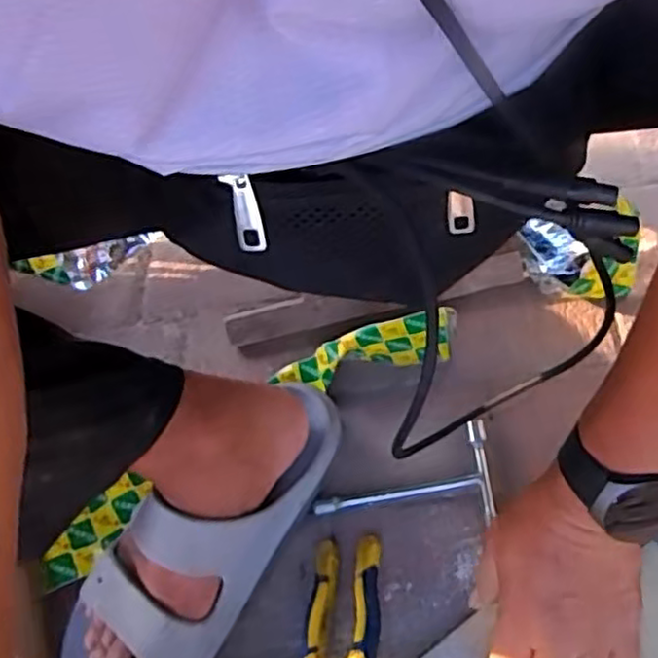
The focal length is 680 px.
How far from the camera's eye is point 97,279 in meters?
0.705

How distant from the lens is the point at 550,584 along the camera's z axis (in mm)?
380

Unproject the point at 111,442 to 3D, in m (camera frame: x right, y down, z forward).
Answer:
(-0.130, 0.070, 0.446)

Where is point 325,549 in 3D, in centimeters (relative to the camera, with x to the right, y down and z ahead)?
(0.0, 16.7, 52.0)

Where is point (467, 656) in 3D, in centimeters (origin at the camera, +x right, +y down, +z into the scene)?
(9.8, 22.8, 46.2)

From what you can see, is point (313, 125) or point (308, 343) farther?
point (308, 343)

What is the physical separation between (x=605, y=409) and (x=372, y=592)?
0.236 m

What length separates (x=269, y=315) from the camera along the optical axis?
0.629 meters

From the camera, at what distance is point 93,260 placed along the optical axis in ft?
2.304

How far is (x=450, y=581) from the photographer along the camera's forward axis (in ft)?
1.644

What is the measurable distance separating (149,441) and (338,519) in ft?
0.556

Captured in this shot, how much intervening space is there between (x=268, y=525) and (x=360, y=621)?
0.097 meters

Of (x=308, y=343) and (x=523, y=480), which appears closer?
(x=523, y=480)

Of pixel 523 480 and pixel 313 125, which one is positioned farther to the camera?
pixel 523 480

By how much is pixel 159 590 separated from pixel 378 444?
19.8cm

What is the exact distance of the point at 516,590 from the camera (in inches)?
15.44

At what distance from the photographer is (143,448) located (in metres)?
0.454

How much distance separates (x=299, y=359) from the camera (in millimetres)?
635

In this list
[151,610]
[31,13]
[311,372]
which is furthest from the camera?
[311,372]

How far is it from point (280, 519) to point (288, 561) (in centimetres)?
4.5

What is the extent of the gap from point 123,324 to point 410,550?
1.173 feet

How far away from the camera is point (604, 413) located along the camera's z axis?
340 millimetres

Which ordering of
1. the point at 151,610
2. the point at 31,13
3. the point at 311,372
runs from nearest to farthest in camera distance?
the point at 31,13 < the point at 151,610 < the point at 311,372
